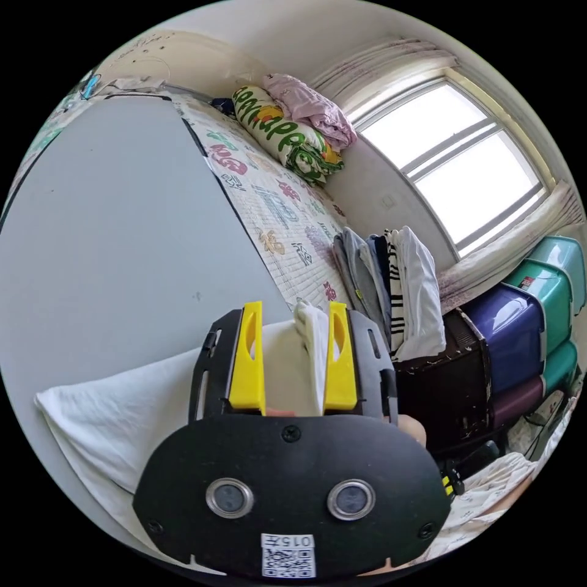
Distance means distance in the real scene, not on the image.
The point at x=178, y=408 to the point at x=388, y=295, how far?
24.6 in
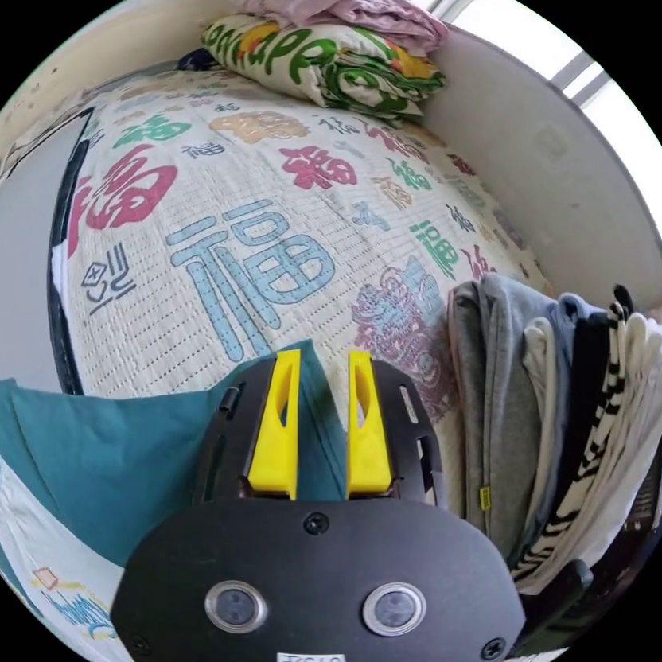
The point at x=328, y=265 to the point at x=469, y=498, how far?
14.5 in
